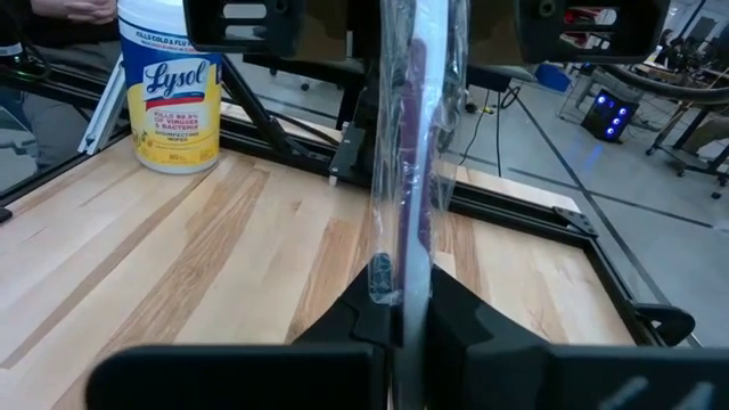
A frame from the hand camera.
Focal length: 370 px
Range to the point at (589, 370)? (in millimeters)

35 mm

Judging by depth only, is the point at (168, 341) nearer to the viewer than the point at (341, 201)?

yes

hey which is further back, the point at (236, 203) or the point at (526, 243)

the point at (526, 243)

